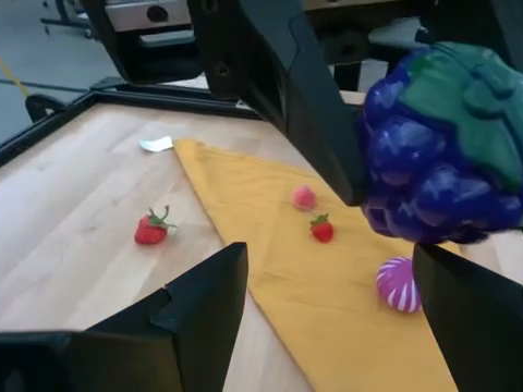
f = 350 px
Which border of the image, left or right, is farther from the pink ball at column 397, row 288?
Left

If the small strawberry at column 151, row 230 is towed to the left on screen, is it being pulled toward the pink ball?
No

